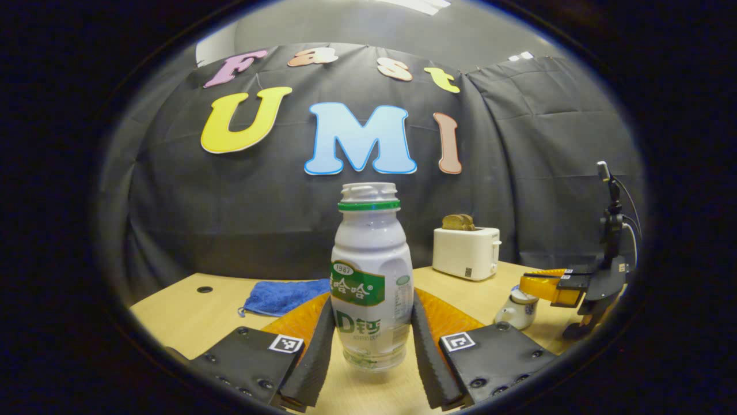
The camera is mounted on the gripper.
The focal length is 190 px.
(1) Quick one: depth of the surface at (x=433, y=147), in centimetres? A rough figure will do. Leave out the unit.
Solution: 64
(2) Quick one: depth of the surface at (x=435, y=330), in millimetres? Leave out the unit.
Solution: 72
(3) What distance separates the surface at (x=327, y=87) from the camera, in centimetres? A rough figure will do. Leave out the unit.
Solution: 51
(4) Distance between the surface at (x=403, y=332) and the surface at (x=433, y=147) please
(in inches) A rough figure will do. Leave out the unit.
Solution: 27
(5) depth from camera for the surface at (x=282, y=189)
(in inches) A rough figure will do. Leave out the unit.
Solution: 19
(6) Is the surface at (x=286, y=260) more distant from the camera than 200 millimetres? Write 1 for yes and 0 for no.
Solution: 1
